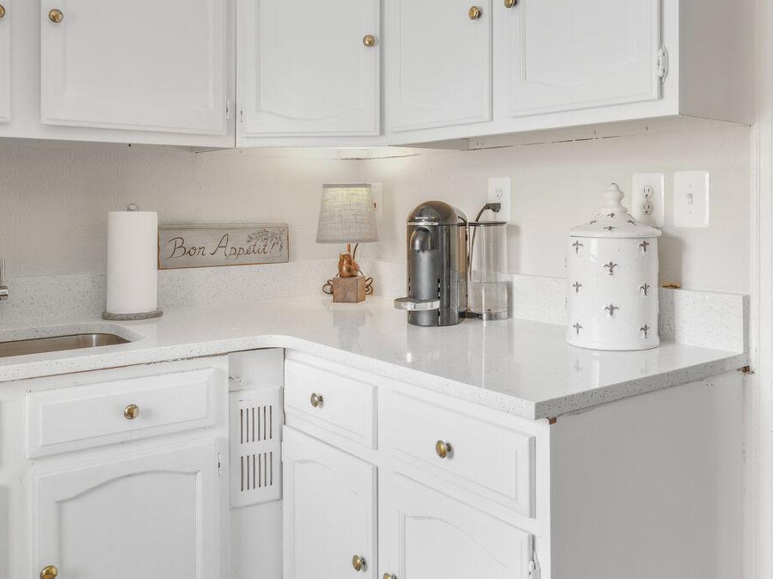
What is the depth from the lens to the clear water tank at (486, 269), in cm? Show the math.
Opposite edges: (489, 219), (489, 319)
Actual span parallel to the image plane ≈ 26.9 cm
Apparent span = 319 - 219 = 100 px
Focal length ≈ 780 px
Distance = focal length × actual span / apparent span = 780 × 26.9 / 100 = 209.8 cm
